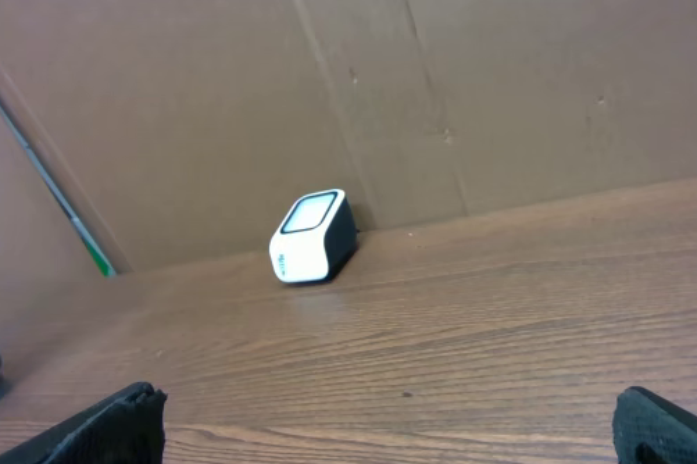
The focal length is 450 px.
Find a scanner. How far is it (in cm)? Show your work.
Location: (310, 236)
Edges: (269, 248), (356, 229)
Apparent size = √((356 − 269)² + (248 − 229)²) = 89 px
Real size ≈ 12.4 cm
Distance from the camera = focal length × real size / apparent size = 450 × 12.4 / 89 = 62.7 cm
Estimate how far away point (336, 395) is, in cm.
39.2
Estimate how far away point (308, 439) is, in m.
0.35
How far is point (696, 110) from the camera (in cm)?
50.1
